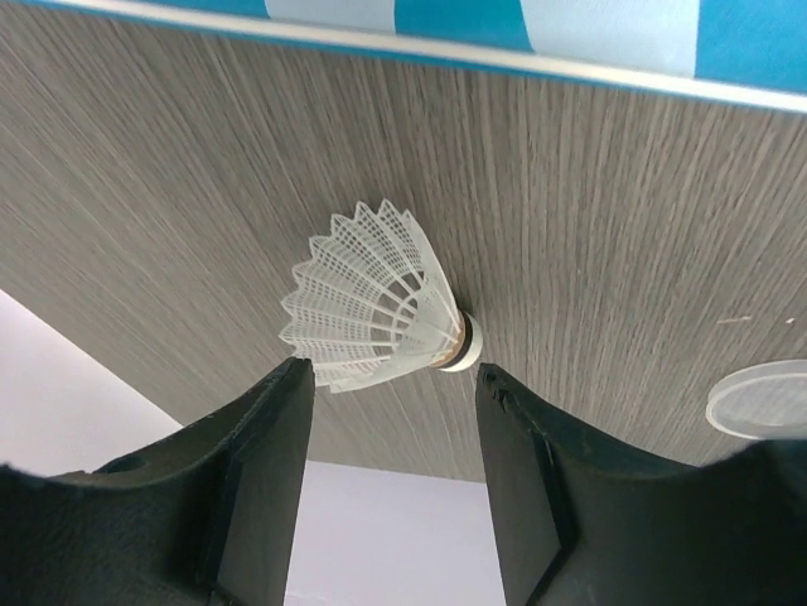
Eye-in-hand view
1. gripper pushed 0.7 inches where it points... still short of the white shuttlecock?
Yes.
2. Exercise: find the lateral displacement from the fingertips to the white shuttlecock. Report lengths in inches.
left: 0.3
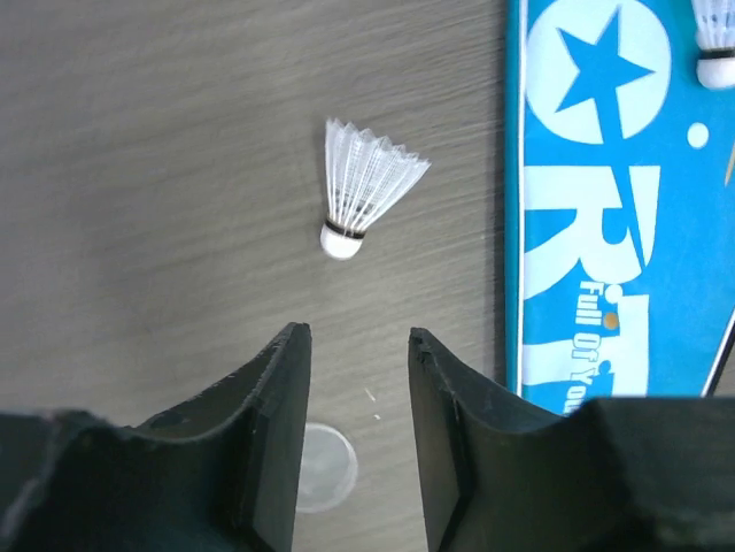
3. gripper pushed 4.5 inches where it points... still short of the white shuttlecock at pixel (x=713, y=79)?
Yes.
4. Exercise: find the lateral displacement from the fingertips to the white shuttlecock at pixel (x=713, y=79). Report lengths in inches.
right: 8.8
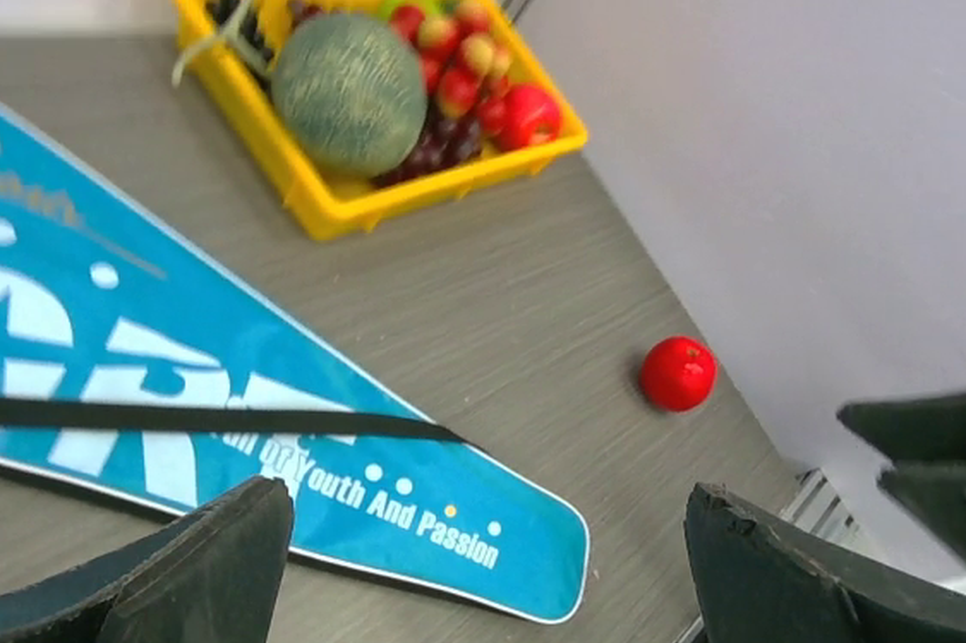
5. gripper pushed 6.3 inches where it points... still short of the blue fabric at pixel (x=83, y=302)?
Yes.
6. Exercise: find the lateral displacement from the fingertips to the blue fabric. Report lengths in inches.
left: 10.3
